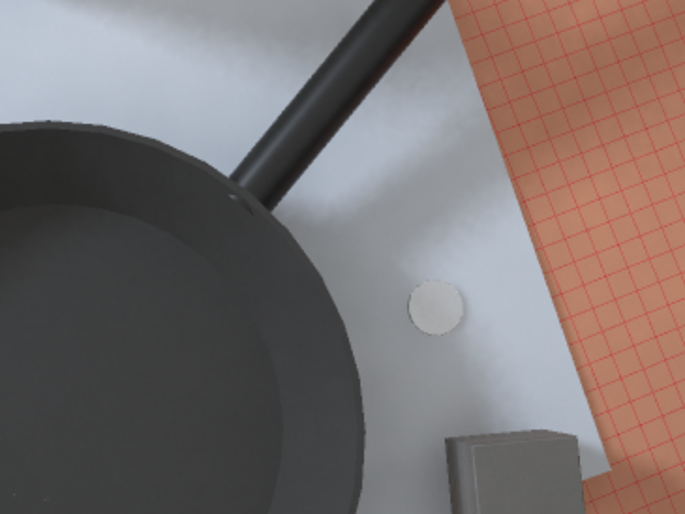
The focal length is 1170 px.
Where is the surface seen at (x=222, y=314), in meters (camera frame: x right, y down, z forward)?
(-0.050, 0.024, 0.483)

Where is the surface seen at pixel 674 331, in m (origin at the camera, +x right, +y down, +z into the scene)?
(0.145, 0.032, 0.522)

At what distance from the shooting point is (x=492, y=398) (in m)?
0.503

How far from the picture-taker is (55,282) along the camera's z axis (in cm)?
47.3

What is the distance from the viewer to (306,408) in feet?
1.545

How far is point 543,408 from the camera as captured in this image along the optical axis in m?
0.506

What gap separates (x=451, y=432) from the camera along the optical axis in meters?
0.499

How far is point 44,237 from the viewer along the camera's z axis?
18.67 inches

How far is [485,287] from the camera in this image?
50.7 cm

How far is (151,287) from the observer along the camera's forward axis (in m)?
0.480
